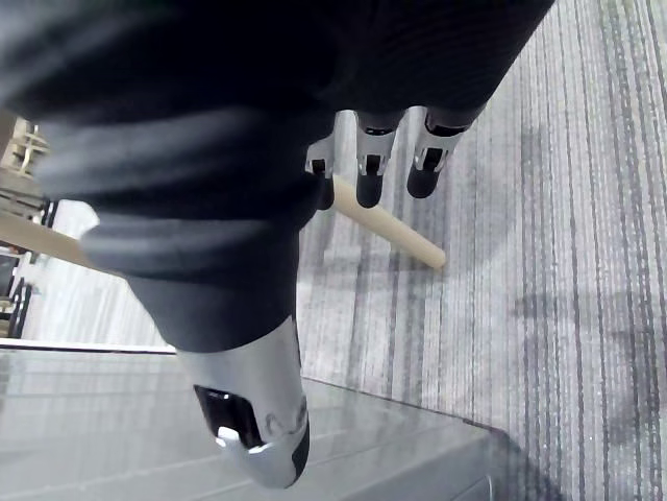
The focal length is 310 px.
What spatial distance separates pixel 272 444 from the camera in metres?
0.066

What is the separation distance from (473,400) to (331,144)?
0.306 meters

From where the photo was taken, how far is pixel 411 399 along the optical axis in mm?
366

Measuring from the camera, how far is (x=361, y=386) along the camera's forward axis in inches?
16.29

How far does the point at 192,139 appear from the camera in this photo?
0.041 meters

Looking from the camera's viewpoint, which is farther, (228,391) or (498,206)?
(498,206)

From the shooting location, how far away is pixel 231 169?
0.142 feet

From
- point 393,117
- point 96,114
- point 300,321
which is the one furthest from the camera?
point 300,321

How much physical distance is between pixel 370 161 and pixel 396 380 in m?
0.301

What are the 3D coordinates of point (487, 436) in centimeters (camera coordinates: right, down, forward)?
(15.5, 16.7, 29.9)

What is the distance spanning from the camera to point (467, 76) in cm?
7.3

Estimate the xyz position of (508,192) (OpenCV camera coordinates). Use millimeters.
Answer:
(204, -77, 351)

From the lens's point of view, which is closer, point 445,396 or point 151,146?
point 151,146

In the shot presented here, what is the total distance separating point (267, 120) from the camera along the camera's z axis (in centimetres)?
4.4

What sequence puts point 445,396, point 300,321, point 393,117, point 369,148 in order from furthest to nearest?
point 300,321 → point 445,396 → point 369,148 → point 393,117

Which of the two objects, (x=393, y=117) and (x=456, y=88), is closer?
(x=456, y=88)

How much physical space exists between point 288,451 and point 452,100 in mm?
96

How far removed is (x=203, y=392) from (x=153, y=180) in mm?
39

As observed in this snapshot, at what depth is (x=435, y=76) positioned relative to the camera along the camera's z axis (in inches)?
2.84

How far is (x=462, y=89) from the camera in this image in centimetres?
7.9

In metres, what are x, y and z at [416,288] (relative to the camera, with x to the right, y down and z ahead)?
(0.114, 0.033, 0.393)

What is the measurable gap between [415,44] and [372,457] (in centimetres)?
21.6

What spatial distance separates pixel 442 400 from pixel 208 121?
37.7cm
